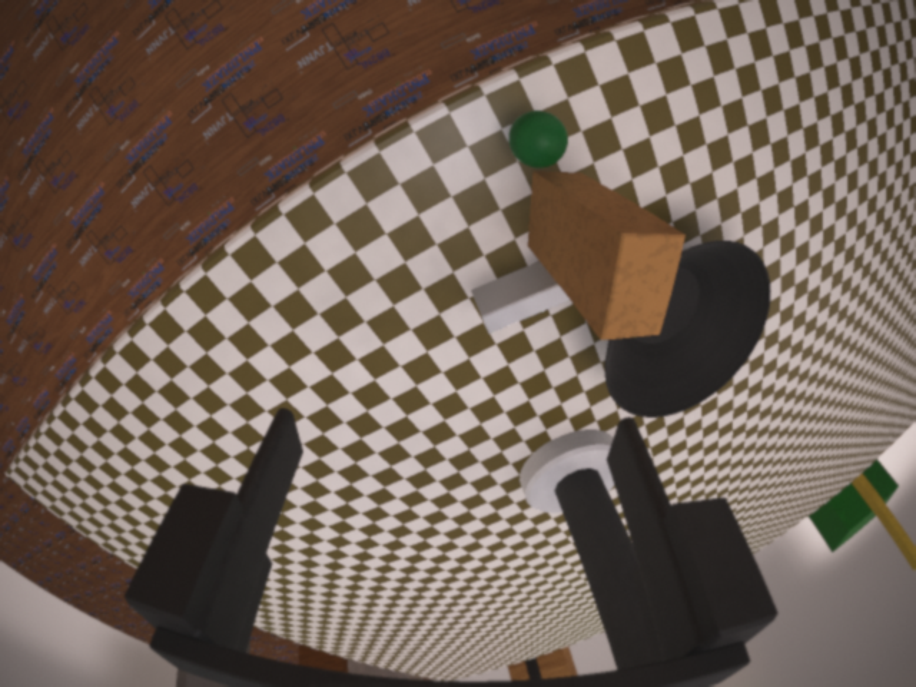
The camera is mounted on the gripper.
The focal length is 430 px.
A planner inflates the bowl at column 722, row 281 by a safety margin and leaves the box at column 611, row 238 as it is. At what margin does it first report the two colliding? About 0.021 m
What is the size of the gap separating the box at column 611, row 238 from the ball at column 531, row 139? About 0.005 m
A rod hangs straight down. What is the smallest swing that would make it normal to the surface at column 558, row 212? About 90 degrees
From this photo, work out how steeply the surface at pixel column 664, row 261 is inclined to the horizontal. About 0 degrees
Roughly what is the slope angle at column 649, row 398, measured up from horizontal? About 52 degrees
